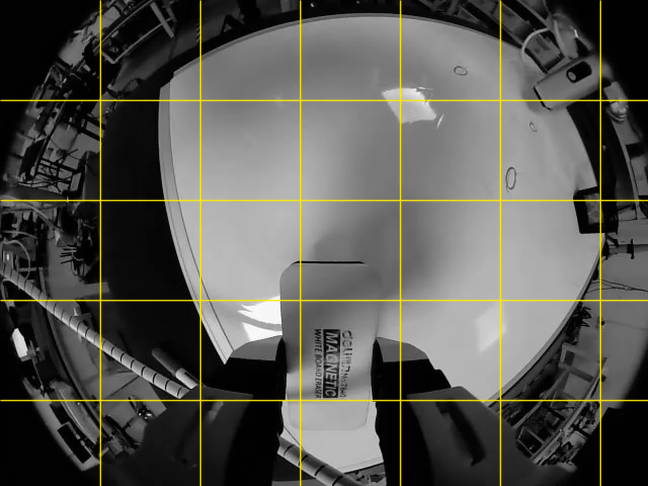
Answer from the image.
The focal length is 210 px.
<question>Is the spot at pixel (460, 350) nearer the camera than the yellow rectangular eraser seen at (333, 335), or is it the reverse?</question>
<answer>yellow rectangular eraser seen at (333, 335)</answer>
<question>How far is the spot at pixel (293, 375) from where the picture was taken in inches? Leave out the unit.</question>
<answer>3.6</answer>
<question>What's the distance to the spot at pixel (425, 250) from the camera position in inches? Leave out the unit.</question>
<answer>6.5</answer>
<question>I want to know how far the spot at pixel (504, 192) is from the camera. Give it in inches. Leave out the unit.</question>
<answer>6.6</answer>
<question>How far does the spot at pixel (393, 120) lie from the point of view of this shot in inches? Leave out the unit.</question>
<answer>6.5</answer>
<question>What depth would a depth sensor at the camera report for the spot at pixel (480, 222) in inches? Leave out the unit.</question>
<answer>6.5</answer>
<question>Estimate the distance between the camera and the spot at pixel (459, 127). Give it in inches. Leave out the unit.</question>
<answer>6.6</answer>
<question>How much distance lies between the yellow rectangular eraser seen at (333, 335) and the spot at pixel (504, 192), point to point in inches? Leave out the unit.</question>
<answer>8.9</answer>
